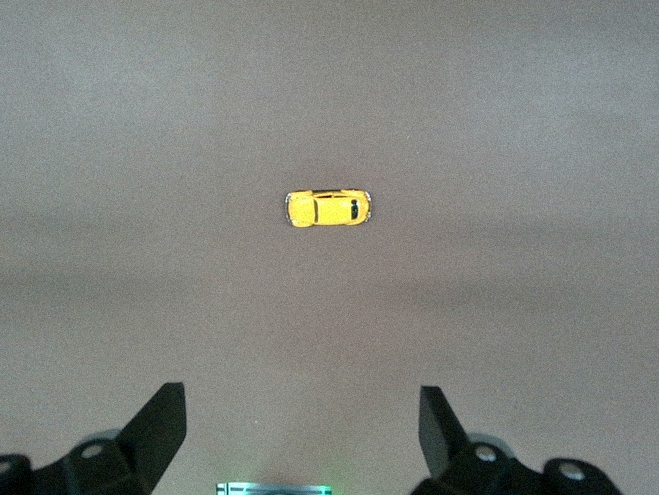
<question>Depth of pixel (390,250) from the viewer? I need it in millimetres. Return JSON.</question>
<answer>{"result_mm": 562}</answer>
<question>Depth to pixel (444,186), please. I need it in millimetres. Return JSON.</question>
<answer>{"result_mm": 538}</answer>
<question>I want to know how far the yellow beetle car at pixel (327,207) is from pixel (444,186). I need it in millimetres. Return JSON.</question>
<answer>{"result_mm": 162}</answer>
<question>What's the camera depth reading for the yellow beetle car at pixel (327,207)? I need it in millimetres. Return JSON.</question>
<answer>{"result_mm": 510}</answer>
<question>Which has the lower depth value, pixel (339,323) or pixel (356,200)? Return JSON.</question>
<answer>{"result": "pixel (356,200)"}</answer>
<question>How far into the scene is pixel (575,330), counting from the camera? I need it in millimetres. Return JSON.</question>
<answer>{"result_mm": 599}</answer>
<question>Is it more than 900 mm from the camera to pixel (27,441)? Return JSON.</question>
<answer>{"result": false}</answer>
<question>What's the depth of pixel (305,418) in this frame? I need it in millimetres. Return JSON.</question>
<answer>{"result_mm": 641}</answer>
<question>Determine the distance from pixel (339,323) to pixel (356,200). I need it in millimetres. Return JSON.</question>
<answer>{"result_mm": 191}</answer>
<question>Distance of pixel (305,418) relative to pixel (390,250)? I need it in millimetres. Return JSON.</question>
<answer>{"result_mm": 309}</answer>
